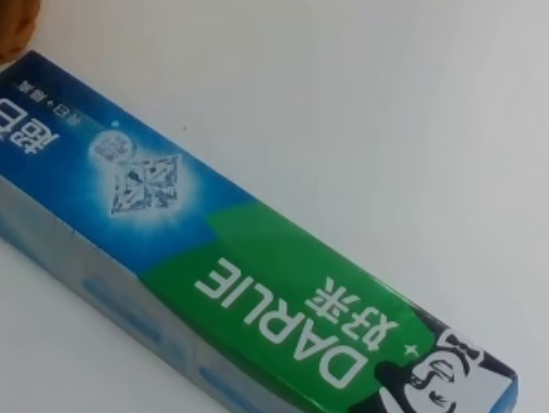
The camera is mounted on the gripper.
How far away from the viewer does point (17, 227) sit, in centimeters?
Around 43.0cm
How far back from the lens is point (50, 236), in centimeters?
Around 41.7cm
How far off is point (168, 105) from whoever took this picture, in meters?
Around 0.496m
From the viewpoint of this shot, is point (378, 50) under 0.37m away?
Nope
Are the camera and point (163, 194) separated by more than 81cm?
Nope
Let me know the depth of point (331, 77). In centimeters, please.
Around 51.1cm
